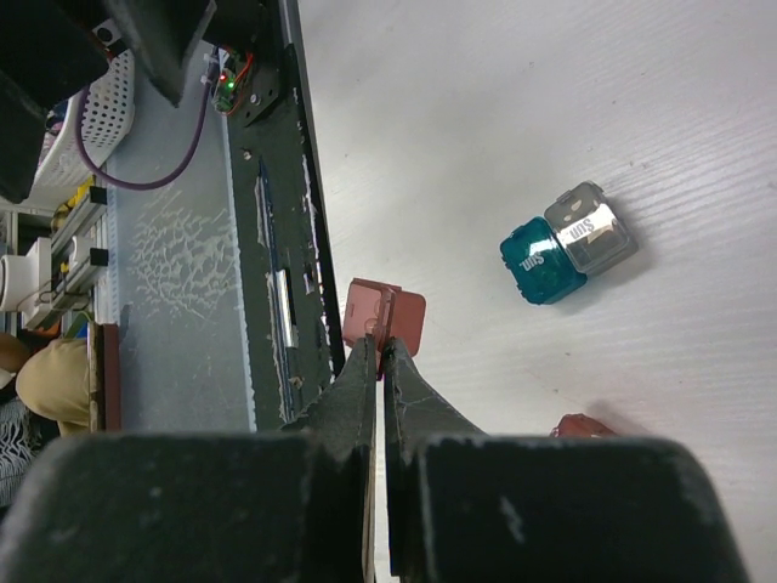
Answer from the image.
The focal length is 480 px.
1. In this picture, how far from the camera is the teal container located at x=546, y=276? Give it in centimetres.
Approx. 23.4 cm
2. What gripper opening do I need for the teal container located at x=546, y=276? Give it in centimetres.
Approx. 2.8 cm
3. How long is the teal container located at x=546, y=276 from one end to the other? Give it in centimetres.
Approx. 4.3 cm
